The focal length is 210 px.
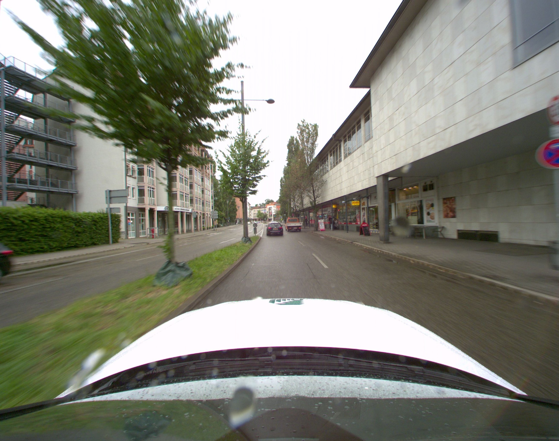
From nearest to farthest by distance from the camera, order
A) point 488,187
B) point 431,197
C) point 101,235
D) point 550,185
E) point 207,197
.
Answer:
point 550,185 → point 488,187 → point 431,197 → point 101,235 → point 207,197

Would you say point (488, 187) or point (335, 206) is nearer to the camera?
point (488, 187)

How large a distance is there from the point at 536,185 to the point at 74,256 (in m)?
23.3

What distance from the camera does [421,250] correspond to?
8.77m

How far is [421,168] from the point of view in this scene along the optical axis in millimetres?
10805

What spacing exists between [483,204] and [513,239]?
1967mm

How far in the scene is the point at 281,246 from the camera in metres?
12.6

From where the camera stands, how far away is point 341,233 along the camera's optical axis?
21.0 metres

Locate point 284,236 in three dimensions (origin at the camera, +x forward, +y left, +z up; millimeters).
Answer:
(20655, -162, -1671)

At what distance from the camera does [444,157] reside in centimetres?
889

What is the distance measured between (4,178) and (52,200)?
208 inches

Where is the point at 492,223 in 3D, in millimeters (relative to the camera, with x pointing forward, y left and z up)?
(9856, -9840, -206)

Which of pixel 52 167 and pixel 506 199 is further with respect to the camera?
pixel 52 167

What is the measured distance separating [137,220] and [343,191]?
26200mm

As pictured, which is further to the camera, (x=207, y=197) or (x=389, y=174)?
(x=207, y=197)

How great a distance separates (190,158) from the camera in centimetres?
489

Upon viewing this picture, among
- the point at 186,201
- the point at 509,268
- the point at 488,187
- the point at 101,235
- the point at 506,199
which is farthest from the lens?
the point at 186,201

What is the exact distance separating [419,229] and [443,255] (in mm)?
7513

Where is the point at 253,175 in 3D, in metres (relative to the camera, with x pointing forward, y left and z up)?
(13.54, 1.91, 2.82)

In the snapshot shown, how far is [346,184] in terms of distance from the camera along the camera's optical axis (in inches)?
806

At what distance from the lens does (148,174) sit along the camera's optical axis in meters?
28.4

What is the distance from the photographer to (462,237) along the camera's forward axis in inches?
447

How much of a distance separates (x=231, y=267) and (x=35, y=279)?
6.22m
